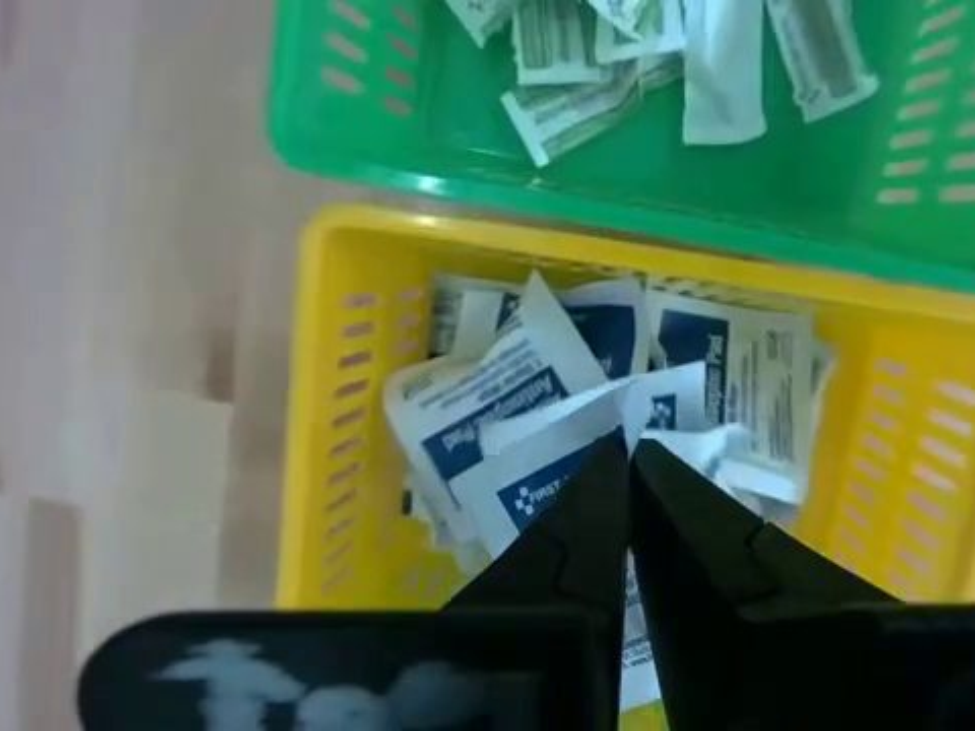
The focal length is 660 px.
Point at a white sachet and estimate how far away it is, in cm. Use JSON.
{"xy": [732, 114], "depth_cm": 17.1}
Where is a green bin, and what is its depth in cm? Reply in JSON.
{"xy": [890, 191], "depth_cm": 16.8}
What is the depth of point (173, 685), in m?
0.036
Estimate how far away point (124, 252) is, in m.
0.190
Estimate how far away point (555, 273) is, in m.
0.165
